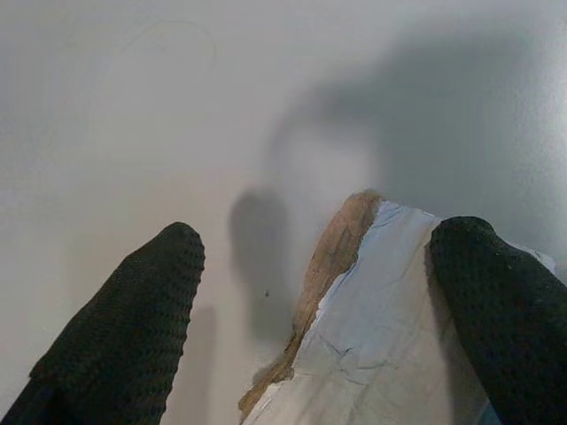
| pixel (405, 86)/pixel (109, 17) closer to camera | Pixel (405, 86) |
| distance from camera to pixel (425, 26) | 0.117 m |
| pixel (130, 413) depth | 0.062 m |
| pixel (407, 159) camera distance | 0.117 m |
| more remote of pixel (316, 204) and pixel (486, 195) | Pixel (316, 204) |
